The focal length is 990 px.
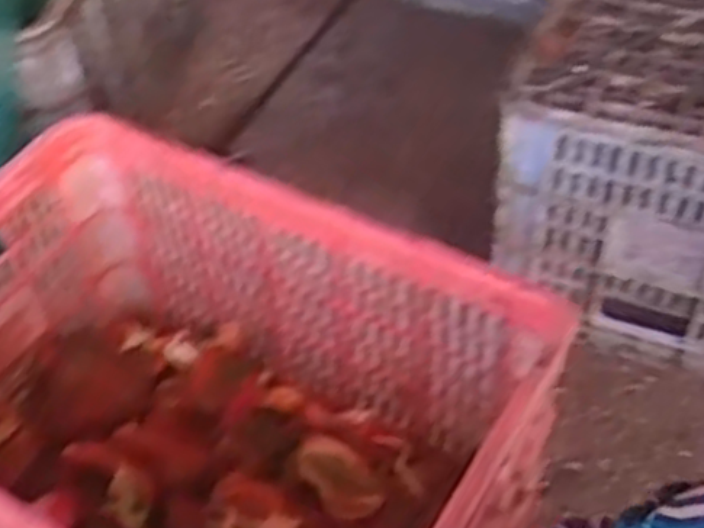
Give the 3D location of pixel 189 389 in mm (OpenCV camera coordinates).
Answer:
(-166, 128, 1007)

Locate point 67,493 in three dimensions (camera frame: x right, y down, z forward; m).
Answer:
(-0.273, 0.220, 0.945)

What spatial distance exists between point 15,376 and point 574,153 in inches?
23.40

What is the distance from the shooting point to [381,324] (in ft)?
3.02

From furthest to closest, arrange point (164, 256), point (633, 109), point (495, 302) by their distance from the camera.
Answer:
point (164, 256), point (633, 109), point (495, 302)

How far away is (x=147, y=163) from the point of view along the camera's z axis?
37.02 inches

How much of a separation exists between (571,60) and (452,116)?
51.7 centimetres

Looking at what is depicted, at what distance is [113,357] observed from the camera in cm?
105.5

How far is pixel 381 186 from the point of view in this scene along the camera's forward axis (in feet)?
4.99

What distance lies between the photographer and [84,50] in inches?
46.48

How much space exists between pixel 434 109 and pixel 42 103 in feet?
2.08

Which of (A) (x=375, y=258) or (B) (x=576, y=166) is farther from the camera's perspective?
(B) (x=576, y=166)

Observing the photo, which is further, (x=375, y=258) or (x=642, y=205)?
(x=642, y=205)

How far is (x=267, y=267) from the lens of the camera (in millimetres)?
935

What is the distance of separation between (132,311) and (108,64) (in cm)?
33.4

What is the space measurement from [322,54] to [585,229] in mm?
701

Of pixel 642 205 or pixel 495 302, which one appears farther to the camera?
pixel 642 205

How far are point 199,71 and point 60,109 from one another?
1.333 ft

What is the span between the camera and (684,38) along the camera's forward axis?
1002mm

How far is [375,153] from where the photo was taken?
4.977ft

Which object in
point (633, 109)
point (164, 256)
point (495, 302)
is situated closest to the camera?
point (495, 302)

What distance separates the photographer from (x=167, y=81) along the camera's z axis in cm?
143.0

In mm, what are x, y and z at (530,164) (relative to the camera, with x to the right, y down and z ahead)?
(174, -98, 976)
